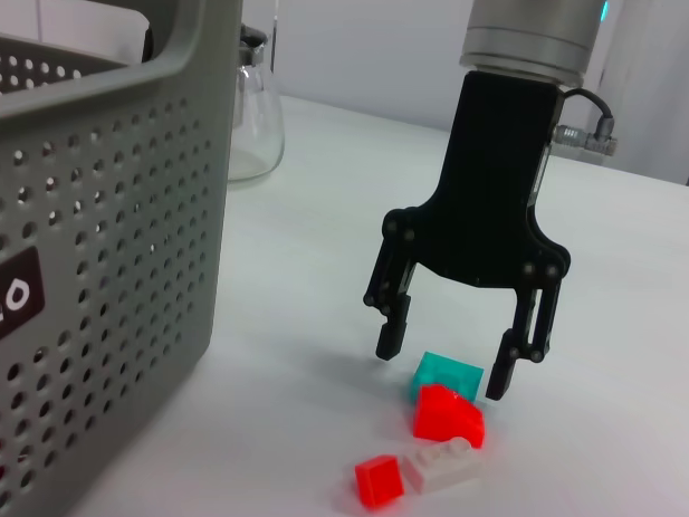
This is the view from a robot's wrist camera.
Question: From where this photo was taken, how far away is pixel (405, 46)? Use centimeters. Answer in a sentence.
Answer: Pixel (405, 46) appears at a camera distance of 80.6 centimeters.

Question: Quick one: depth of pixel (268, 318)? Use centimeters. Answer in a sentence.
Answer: The depth of pixel (268, 318) is 38.9 centimeters.

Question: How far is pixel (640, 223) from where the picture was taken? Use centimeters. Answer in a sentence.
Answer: The camera is separated from pixel (640, 223) by 60.7 centimeters.

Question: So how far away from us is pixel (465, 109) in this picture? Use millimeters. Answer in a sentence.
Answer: The z-distance from the camera to pixel (465, 109) is 295 millimeters.

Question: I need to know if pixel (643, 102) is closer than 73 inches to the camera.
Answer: Yes.

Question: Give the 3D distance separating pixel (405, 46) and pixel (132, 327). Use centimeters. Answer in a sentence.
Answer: Pixel (132, 327) lies at a distance from pixel (405, 46) of about 63.7 centimeters.

